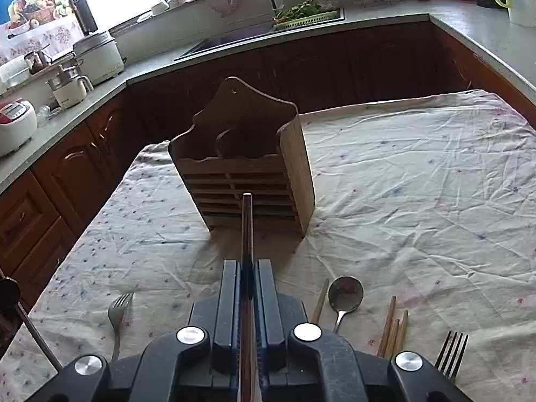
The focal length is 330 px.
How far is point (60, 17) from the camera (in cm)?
190.3
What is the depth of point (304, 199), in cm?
39.5
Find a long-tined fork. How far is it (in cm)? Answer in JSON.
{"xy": [452, 350], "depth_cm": 21.1}
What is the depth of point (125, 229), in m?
0.53
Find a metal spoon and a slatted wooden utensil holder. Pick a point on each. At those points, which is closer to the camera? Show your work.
Metal spoon: pixel (344, 291), depth ~ 29.7 cm
Slatted wooden utensil holder: pixel (242, 143), depth ~ 38.5 cm
Comparison: 29.7 < 38.5
Closer: metal spoon
